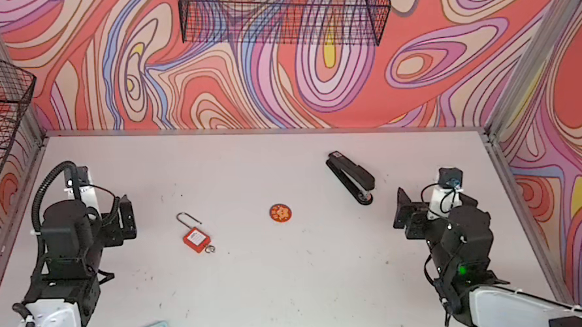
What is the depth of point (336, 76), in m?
1.17
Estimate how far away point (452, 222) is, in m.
0.70
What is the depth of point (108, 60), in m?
1.12
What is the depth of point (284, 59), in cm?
113.2
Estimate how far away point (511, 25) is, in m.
1.07
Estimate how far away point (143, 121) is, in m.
1.25
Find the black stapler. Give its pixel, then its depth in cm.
(360, 182), 108.3 cm
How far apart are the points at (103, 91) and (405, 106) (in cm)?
76.7
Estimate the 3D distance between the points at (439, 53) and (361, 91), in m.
0.20
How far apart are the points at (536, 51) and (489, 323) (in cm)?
73.5
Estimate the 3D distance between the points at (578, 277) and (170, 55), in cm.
99.4
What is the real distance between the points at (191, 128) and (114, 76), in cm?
24.0
